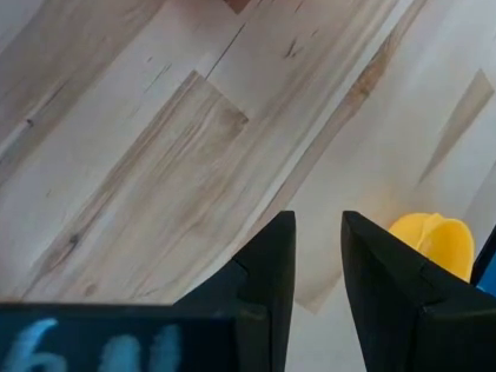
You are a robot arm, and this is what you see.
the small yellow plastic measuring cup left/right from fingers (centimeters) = right by 10
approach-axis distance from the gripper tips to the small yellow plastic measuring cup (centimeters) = 16
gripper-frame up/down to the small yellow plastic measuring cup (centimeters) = down by 9
